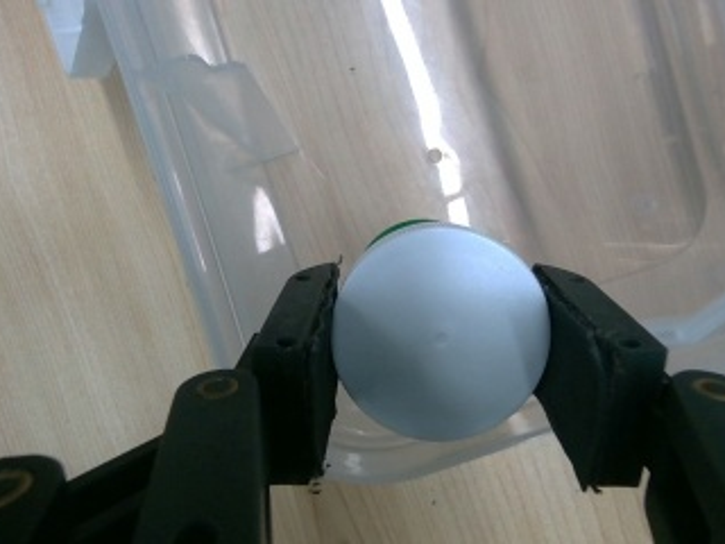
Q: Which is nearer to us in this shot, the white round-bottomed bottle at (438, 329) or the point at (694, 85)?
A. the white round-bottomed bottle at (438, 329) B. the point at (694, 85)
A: A. the white round-bottomed bottle at (438, 329)
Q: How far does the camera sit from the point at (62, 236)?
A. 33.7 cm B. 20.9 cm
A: B. 20.9 cm
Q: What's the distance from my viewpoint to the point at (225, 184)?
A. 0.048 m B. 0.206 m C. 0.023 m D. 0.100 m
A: B. 0.206 m
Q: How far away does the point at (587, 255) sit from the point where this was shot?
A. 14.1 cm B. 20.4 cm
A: B. 20.4 cm
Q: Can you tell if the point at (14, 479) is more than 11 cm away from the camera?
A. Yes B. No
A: B. No
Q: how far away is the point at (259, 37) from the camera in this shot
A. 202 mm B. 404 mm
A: A. 202 mm
